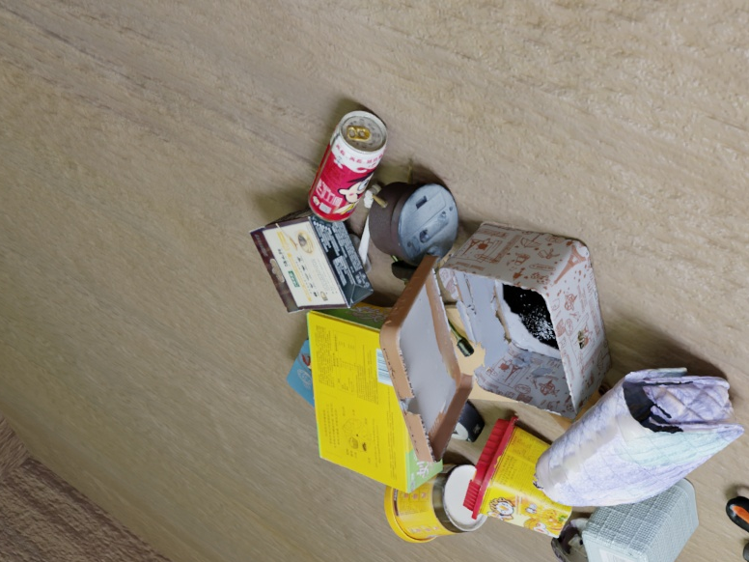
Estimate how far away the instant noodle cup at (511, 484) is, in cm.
108.6
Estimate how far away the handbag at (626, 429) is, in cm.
86.3
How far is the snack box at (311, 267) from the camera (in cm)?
103.0
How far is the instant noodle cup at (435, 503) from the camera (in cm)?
126.3
